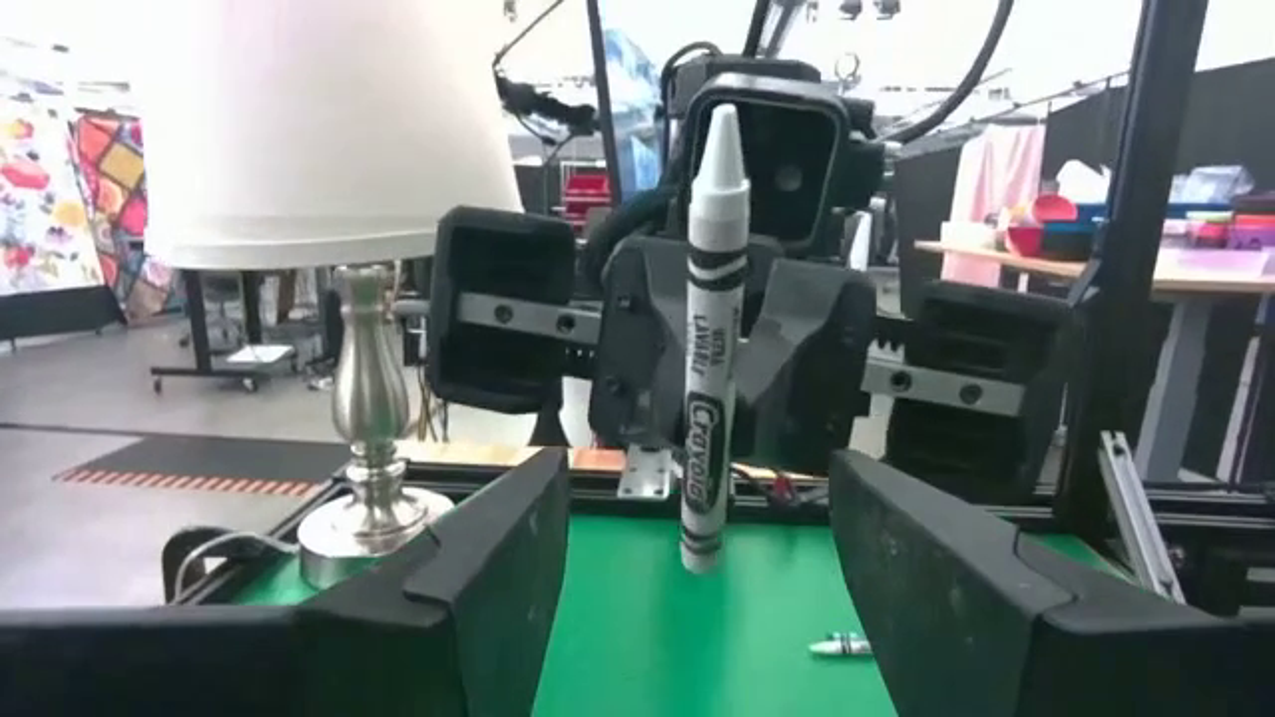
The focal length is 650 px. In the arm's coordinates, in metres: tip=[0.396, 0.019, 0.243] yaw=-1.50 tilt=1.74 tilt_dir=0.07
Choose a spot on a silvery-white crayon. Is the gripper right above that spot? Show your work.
Silvery-white crayon: at (706, 339)
Going straight down, the gripper lands at: (702, 476)
Error right in the image ≈ -0.001 m
Error up in the image ≈ 0.006 m
Image right, in the arm's axes = (cos(yaw), sin(yaw)) = (cos(-1.50), sin(-1.50)) = (0.071, -0.997)
Image up, in the arm's axes = (-sin(yaw), cos(yaw)) = (0.997, 0.071)
Move = error right × image right + error up × image up = -0.001 × (0.071, -0.997) + 0.006 × (0.997, 0.071) = (0.006, 0.001) m
Target = tip + move = (0.396, 0.019) + (0.006, 0.001) = (0.402, 0.020) m
Length of the move = √(0.006² + 0.001²) = 0.006 m
Lined up (within 0.02 m)? 0.006 < 0.02, so yes
